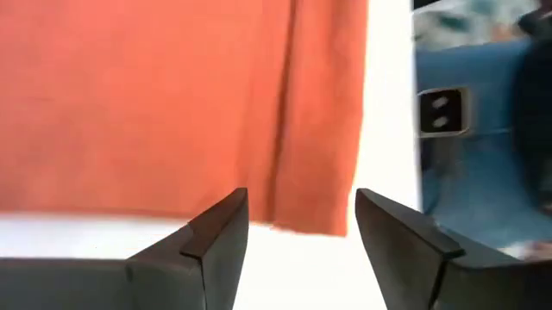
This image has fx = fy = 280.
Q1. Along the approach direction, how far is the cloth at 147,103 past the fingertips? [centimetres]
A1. Around 3 cm

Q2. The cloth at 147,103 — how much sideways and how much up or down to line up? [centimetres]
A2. 7 cm left, 3 cm up

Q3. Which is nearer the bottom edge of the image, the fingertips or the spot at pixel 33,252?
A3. The spot at pixel 33,252

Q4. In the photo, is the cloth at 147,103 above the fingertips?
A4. Yes

